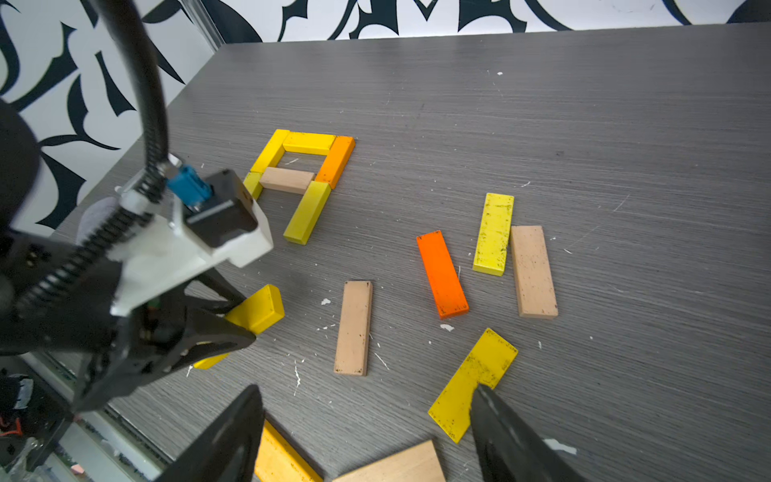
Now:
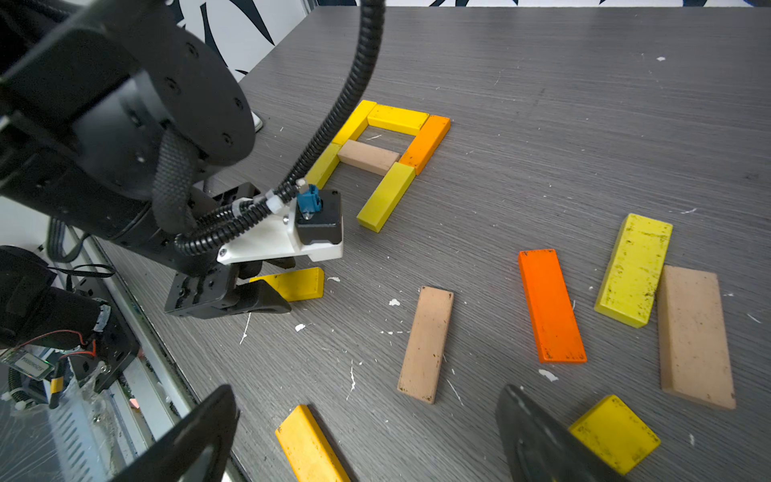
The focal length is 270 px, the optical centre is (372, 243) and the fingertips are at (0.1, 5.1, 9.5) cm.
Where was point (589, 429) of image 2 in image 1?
[474, 357]
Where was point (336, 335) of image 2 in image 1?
[278, 343]
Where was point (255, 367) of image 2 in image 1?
[205, 393]
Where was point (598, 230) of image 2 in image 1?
[471, 209]
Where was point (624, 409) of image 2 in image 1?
[494, 336]
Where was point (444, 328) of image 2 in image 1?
[366, 311]
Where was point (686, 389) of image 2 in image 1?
[530, 310]
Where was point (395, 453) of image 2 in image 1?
[340, 425]
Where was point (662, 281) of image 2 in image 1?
[510, 238]
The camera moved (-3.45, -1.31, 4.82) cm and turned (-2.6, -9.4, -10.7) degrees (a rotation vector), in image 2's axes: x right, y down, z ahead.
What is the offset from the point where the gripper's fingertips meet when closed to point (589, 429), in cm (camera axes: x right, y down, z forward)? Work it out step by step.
Same point in image 1: (474, 357)
Lens distortion: small
Corrected for the turn = (474, 357) rotated by (2.6, 9.4, 10.7) degrees = (502, 372)
Shift in x = 502 - 589 = -87 px
Pixels from centre = 502 - 372 = 130 px
Depth = (focal length · move right - pixels from centre · move ahead) / shift = (270 · (-3.45) - 130 · 4.82) / (-87) = (-931.5 - 626.6) / (-87) = -1558.1 / (-87) = 17.9 cm
Right of the camera ≈ 14.5 cm
Down from the camera ≈ 11.6 cm
From the fingertips = (right, down, depth) - fingertips = (14.5, 11.6, 17.9) - (0.1, 5.1, 9.5) = (14.4, 6.5, 8.4) cm
Between the fingers? no
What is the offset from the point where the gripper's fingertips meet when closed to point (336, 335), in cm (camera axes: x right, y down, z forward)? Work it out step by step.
Same point in image 1: (278, 343)
Lens distortion: small
Corrected for the turn = (278, 343) rotated by (2.6, 9.4, 10.7) degrees = (312, 311)
Shift in x = 312 - 336 = -24 px
Pixels from centre = 312 - 372 = -60 px
Depth = (focal length · move right - pixels from centre · move ahead) / shift = (270 · (-3.45) - (-60) · 4.82) / (-24) = (-931.5 - (-289.2)) / (-24) = -642.3 / (-24) = 26.8 cm
Right of the camera ≈ -3.6 cm
Down from the camera ≈ 8.6 cm
From the fingertips = (right, down, depth) - fingertips = (-3.6, 8.6, 26.8) - (0.1, 5.1, 9.5) = (-3.7, 3.5, 17.3) cm
Between the fingers? no
